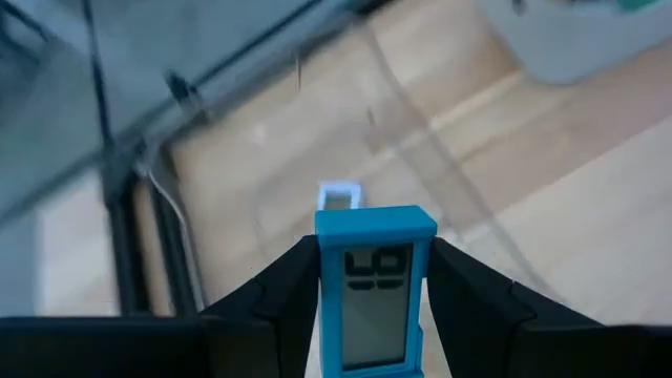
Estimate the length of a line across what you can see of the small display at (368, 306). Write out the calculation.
True size ≈ 2.2 cm
Opposite edges: (342, 306), (407, 307)
Size in pixels = √((407 - 342)² + (307 - 306)²) = 65 px
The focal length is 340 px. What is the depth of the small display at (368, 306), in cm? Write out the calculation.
Depth = focal length × true size / size in pixels = 340 × 2.2 / 65 = 11.5 cm
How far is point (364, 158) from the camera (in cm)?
30.2
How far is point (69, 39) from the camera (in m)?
2.286
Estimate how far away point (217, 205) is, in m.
0.339
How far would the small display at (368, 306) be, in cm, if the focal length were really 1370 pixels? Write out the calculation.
Depth = focal length × true size / size in pixels = 1370 × 2.2 / 65 = 46.4 cm
